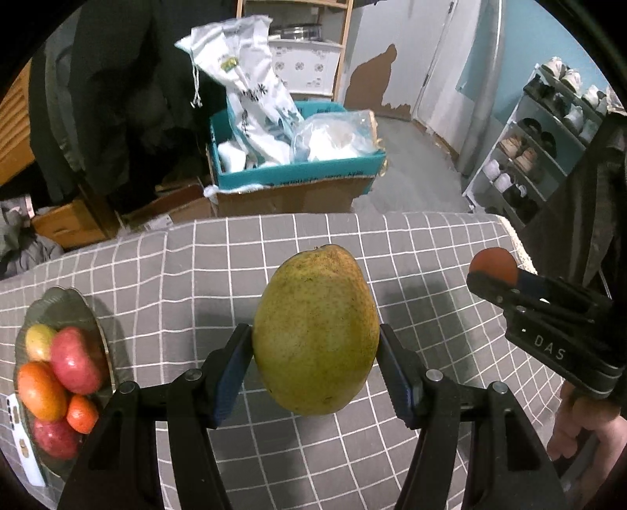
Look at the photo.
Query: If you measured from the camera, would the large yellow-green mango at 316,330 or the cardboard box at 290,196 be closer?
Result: The large yellow-green mango.
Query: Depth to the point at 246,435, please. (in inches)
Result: About 6.7in.
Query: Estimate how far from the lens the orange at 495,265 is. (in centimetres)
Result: About 14.0cm.
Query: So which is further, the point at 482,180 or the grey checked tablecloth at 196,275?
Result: The point at 482,180.
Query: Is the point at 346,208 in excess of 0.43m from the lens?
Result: Yes.
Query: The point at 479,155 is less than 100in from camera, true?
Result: Yes.
